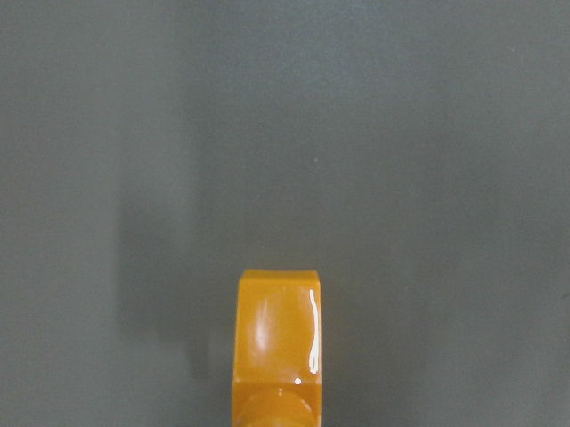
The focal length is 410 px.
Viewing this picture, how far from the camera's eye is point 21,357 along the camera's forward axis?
0.590ft

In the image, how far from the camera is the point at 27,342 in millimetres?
179

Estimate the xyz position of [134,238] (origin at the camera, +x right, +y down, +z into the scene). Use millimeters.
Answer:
(-65, 11, 176)

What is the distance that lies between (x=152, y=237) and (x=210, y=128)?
0.053 metres

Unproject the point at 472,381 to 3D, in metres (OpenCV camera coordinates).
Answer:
(0.081, 0.074, 0.179)

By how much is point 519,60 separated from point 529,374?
134mm

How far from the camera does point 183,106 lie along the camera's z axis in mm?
172

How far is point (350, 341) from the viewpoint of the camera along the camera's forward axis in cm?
17.8

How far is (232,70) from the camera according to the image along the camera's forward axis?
0.171 meters

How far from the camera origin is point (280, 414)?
0.432 ft

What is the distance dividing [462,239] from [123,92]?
0.156 m

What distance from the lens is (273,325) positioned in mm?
151

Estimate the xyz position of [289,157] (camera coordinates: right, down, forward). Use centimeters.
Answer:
(0.1, -2.3, 17.3)

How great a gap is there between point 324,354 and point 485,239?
0.085 m

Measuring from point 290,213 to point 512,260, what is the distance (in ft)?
0.317

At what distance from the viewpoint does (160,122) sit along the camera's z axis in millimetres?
172

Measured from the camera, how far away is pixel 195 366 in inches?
7.06
